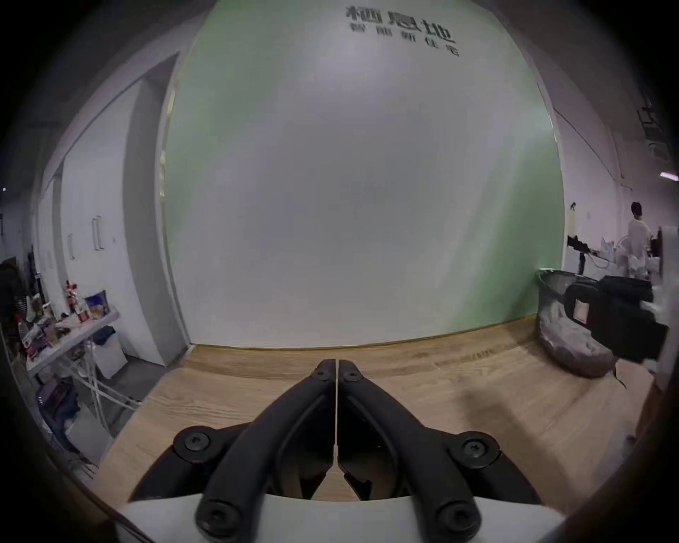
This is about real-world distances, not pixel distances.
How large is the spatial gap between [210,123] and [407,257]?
1.582ft

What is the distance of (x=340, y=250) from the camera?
36.1 centimetres

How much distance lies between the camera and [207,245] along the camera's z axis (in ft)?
1.106

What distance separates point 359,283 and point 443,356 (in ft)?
0.763

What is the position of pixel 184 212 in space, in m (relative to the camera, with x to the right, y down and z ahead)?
(-0.313, -0.120, 0.315)

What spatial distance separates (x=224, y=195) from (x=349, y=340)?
1.255 feet

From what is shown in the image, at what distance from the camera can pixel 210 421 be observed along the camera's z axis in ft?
0.679

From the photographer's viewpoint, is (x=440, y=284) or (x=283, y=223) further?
(x=440, y=284)

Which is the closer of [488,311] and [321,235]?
[321,235]

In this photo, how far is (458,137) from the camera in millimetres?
316

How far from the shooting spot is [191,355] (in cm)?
34.9

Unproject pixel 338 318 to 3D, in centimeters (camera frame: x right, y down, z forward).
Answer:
(-0.3, 9.1, 39.5)

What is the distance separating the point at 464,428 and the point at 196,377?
1.530ft

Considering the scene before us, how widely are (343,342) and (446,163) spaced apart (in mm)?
429

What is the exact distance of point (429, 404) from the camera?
0.818ft

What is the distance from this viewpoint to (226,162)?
300 mm

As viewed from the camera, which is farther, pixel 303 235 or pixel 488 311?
pixel 488 311

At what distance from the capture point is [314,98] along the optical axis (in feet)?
0.928

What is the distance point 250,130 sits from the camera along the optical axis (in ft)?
0.949

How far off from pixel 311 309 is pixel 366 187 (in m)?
0.251

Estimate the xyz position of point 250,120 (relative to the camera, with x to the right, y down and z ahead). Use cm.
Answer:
(-16.8, -28.7, 28.3)
